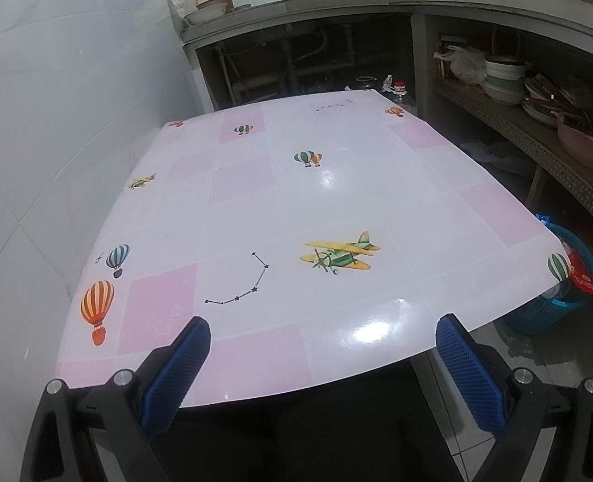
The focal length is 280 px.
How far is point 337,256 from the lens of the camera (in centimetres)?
25.2

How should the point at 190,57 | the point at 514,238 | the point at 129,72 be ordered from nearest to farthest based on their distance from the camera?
the point at 514,238 → the point at 129,72 → the point at 190,57

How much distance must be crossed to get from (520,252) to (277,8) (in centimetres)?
124.6

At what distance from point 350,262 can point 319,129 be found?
0.300 m

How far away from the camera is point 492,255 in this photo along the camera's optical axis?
20.8 centimetres

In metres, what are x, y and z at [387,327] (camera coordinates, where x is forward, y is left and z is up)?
(0.193, -0.066, -0.064)

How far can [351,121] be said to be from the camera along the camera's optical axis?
45.8cm

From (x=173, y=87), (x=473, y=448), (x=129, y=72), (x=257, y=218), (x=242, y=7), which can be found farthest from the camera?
(x=242, y=7)

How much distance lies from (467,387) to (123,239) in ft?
1.395

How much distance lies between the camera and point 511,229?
0.221m

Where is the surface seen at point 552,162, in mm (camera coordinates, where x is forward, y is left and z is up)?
(466, -632, 202)

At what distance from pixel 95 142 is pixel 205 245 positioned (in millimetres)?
391

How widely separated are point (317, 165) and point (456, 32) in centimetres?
104.4

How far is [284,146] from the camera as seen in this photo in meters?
0.438

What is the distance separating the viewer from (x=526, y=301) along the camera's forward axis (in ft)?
0.560

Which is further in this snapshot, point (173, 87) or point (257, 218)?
point (173, 87)

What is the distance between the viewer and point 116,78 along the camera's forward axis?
499 millimetres

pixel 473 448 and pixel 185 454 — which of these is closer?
pixel 185 454

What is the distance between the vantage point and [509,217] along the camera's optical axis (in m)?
0.232

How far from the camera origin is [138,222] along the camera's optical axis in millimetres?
378

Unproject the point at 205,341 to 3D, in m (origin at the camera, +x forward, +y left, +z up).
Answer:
(0.106, 0.038, -0.040)

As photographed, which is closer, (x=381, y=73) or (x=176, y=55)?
(x=176, y=55)
